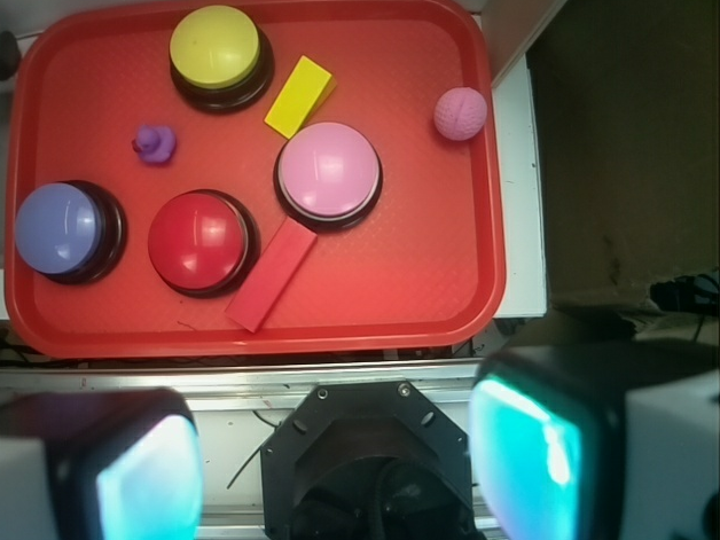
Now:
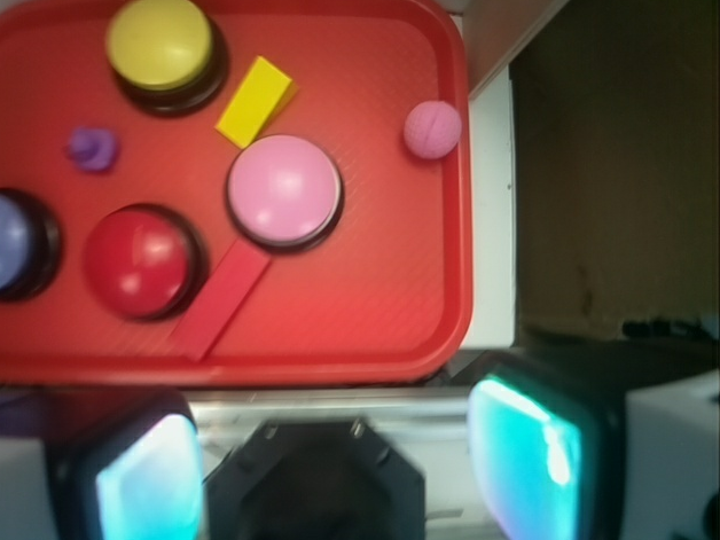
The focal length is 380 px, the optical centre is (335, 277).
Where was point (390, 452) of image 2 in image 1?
[435, 414]
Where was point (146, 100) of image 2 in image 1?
[202, 98]
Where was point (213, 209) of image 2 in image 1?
[263, 194]
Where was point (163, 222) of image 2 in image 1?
[219, 206]
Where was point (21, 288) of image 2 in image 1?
[90, 269]
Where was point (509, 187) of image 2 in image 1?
[533, 165]
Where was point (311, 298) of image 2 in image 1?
[354, 273]
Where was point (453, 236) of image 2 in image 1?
[484, 211]
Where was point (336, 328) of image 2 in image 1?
[378, 300]
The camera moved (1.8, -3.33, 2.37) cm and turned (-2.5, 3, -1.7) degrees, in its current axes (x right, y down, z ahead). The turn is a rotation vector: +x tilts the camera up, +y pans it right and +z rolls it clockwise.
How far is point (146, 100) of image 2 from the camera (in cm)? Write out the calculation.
Same point in image 1: (202, 98)
Lens distortion: too large to triangulate
Depth by eye ≈ 26.9 cm
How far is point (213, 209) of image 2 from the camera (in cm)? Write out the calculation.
Same point in image 1: (263, 194)
Lens distortion: small
With the camera's turn undone = (263, 194) rotated by (2.5, -3, 1.7) degrees = (244, 173)
Disparity in y = 173 − 209 = -36 px
Pixels from centre = 173 − 277 = -104 px
Depth = (focal length × move down − pixels from centre × move ahead) ÷ disparity = (380 × (-3.33) − (-104) × 2.37) ÷ (-36) = (-1265.4 − (-246.48)) ÷ (-36) = -1018.92 ÷ (-36) = 28.3 cm
